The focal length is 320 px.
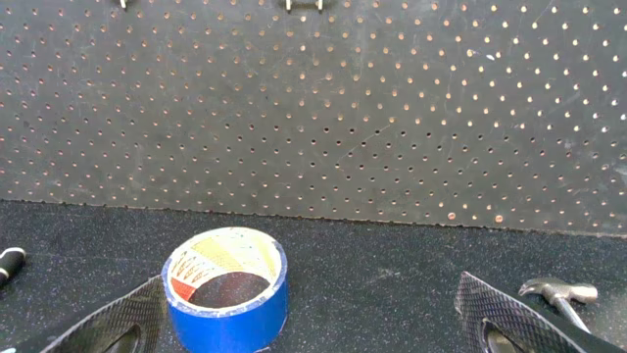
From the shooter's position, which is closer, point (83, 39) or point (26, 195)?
point (83, 39)

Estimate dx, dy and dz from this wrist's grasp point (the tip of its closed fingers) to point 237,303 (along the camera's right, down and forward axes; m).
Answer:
(-0.063, 0.074, 0.171)

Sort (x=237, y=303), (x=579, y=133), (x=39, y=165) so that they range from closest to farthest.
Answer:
(x=237, y=303)
(x=579, y=133)
(x=39, y=165)

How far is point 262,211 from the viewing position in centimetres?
36.5

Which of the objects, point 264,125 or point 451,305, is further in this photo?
point 264,125

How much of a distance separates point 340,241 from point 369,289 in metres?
0.065

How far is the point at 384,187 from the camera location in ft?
1.126

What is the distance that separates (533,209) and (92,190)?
49.4 cm

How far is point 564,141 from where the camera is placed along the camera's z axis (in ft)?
1.017

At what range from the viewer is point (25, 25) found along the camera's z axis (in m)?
0.307

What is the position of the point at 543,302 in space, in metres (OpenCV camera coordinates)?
(0.199, 0.106, 0.274)

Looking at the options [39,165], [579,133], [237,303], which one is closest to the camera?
[237,303]

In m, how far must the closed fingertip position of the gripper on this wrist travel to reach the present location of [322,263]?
0.216

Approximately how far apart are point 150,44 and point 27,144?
0.192 meters

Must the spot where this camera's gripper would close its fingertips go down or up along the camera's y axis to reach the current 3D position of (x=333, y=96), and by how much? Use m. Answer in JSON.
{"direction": "up", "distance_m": 0.111}

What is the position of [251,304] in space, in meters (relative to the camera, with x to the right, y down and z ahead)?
(-0.040, 0.082, 0.212)

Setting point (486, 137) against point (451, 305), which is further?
point (486, 137)

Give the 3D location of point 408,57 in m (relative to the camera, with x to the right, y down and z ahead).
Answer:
(0.088, -0.112, 0.292)

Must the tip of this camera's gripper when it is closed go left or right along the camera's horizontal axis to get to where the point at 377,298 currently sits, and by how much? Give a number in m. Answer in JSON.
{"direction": "right", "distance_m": 0.056}

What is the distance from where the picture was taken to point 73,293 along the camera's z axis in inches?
10.80

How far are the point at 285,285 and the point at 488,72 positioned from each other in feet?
0.849

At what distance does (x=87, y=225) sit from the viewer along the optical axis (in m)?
0.351

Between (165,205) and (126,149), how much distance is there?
7.4cm

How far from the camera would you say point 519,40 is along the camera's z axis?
0.280 meters

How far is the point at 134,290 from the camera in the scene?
84mm

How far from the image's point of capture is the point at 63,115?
0.339 meters

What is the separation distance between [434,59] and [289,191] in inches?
7.63
